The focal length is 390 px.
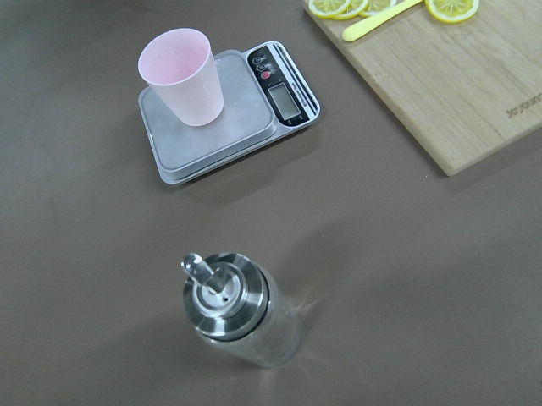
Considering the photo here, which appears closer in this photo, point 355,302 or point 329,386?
point 329,386

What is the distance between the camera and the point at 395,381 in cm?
34.2

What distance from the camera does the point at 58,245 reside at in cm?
47.1

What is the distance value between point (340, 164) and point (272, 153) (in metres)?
0.082

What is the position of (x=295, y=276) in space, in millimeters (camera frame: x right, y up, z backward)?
(24, -76, -399)

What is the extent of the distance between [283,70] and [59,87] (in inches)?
13.91

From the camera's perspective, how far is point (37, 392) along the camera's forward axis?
1.308 ft

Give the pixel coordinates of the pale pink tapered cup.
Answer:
[179, 76]

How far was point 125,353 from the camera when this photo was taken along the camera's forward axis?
399mm

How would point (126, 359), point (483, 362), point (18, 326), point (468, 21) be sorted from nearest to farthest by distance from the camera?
point (483, 362)
point (126, 359)
point (18, 326)
point (468, 21)

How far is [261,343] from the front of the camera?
0.268 meters

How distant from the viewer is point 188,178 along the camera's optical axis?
0.453 m

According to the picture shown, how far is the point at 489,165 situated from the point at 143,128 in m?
0.421

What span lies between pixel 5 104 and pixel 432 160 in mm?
622

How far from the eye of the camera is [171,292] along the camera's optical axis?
0.418 meters

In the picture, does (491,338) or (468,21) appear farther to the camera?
(468,21)

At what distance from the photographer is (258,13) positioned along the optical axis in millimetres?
579

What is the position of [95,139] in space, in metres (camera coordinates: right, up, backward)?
(-0.241, 0.084, -0.534)
